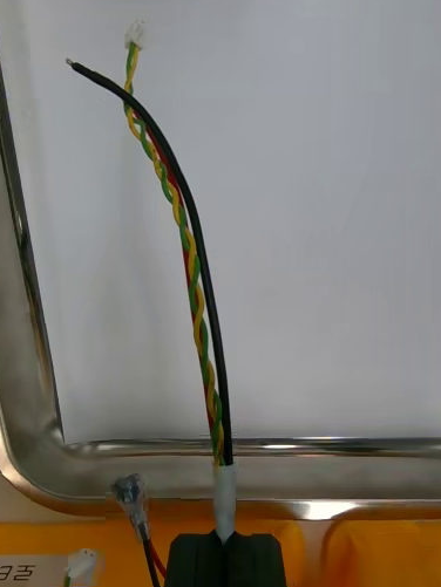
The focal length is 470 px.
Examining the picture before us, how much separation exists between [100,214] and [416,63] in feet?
0.436

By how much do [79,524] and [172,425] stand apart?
87 mm

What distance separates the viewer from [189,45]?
172mm

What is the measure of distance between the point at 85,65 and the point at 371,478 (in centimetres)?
21.0

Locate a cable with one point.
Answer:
(184,240)

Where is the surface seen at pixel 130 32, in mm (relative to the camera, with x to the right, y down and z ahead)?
(-32, -94, 171)

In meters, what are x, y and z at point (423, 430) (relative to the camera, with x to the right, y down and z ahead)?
(0.099, 0.067, 0.219)

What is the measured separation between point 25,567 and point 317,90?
0.248m

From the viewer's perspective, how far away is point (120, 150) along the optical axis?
7.24 inches

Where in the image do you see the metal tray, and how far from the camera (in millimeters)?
(26, 300), 198 millimeters

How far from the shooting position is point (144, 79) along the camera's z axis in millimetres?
176

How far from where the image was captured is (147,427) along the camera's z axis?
223 millimetres

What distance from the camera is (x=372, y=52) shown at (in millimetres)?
171

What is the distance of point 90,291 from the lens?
7.96 inches

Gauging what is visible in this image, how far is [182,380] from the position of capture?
0.703 ft

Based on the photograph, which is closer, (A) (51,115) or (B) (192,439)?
(A) (51,115)

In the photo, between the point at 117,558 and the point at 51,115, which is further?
the point at 117,558

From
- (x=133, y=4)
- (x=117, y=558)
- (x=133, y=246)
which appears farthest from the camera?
(x=117, y=558)

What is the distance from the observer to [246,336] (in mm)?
206
